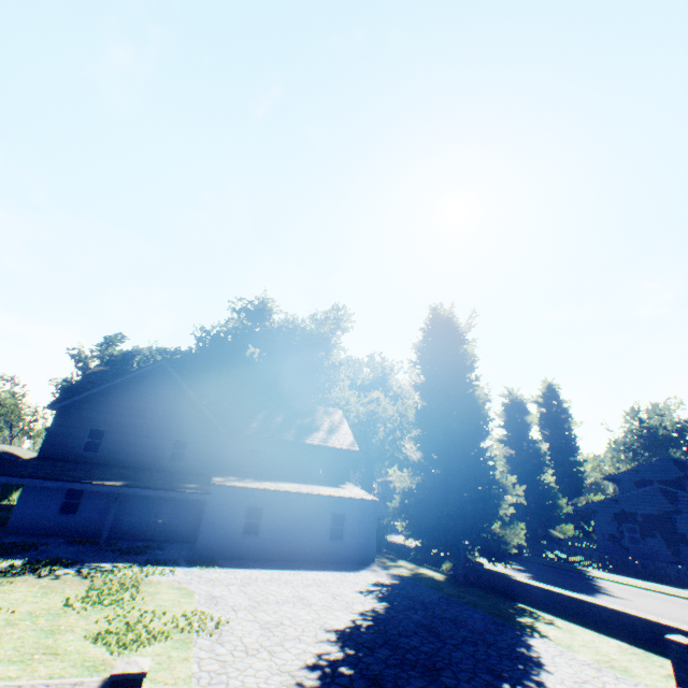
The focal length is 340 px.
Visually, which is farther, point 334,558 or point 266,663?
point 334,558

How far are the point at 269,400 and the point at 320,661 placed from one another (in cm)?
2435

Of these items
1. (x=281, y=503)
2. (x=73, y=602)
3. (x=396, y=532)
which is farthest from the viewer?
(x=396, y=532)

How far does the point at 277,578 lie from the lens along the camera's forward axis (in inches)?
572

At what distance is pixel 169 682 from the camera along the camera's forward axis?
6.33 metres

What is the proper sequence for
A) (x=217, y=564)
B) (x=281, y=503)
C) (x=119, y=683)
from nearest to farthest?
(x=119, y=683), (x=217, y=564), (x=281, y=503)

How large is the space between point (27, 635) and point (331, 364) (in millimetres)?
34185

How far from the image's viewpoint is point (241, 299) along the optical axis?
158 ft

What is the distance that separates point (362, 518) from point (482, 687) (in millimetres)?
14567

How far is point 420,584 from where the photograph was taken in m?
16.1

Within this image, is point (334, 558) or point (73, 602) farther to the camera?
point (334, 558)

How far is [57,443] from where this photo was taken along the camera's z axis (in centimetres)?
2112

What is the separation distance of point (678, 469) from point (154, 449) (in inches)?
1882

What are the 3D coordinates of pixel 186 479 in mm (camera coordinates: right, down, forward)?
(-9500, 8203, 20750)

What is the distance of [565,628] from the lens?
38.4 ft

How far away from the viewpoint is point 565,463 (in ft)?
174

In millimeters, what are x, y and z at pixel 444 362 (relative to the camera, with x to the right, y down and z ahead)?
(6104, 1142, 20891)

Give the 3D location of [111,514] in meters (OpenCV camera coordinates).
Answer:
(-11.74, 8.60, 17.36)

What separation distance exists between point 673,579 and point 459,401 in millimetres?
19335

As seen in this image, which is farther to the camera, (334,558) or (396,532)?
(396,532)

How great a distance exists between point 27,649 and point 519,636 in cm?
1255

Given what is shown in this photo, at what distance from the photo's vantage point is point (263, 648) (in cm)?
802

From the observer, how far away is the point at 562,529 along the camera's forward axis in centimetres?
3114
